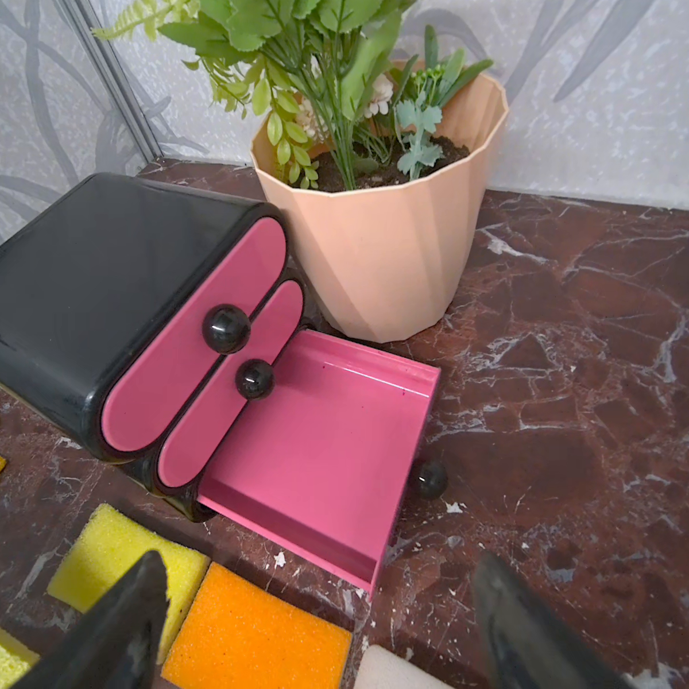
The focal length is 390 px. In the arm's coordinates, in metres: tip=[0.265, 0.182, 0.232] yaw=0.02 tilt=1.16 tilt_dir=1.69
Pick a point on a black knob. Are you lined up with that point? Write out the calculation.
Black knob: pixel (227, 326)
Going straight down, the gripper lands at: (384, 644)
Offset right in the image ~ -0.072 m
Offset up in the image ~ 0.141 m
Image right, in the arm's axes = (cos(yaw), sin(yaw)) = (cos(0.02), sin(0.02)) = (1.000, 0.020)
Image up, in the arm's axes = (-sin(yaw), cos(yaw)) = (-0.020, 1.000)
Move = offset right * image right + offset up * image up = -0.072 * (1.000, 0.020) + 0.141 * (-0.020, 1.000) = (-0.075, 0.140) m
Goal = tip + move = (0.265, 0.182) + (-0.075, 0.140) = (0.190, 0.322) m
Distance to move = sqrt((-0.075)**2 + 0.140**2) = 0.159 m
Lined up (within 0.02 m)? 0.159 >= 0.02, so no
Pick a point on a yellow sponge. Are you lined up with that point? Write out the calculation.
Yellow sponge: pixel (112, 544)
Going straight down, the gripper lands at: (384, 644)
Offset right in the image ~ -0.219 m
Offset up in the image ~ 0.064 m
Image right, in the arm's axes = (cos(yaw), sin(yaw)) = (cos(0.02), sin(0.02)) = (1.000, 0.020)
Image up, in the arm's axes = (-sin(yaw), cos(yaw)) = (-0.020, 1.000)
Move = offset right * image right + offset up * image up = -0.219 * (1.000, 0.020) + 0.064 * (-0.020, 1.000) = (-0.220, 0.060) m
Goal = tip + move = (0.265, 0.182) + (-0.220, 0.060) = (0.045, 0.242) m
Distance to move = sqrt((-0.220)**2 + 0.060**2) = 0.228 m
Lined up (within 0.02 m)? 0.228 >= 0.02, so no
